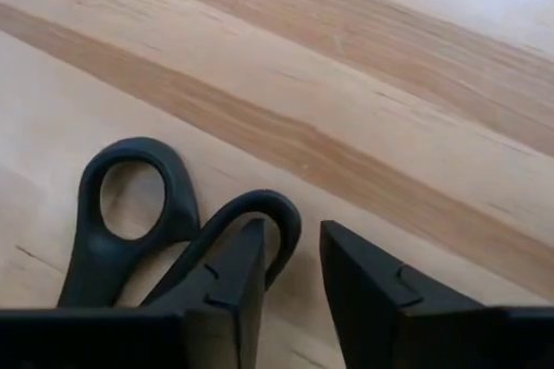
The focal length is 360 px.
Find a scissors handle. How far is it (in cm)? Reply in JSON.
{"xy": [106, 258], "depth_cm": 11.6}
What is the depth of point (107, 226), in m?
0.121
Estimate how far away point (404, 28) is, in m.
0.131
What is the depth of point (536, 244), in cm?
11.6
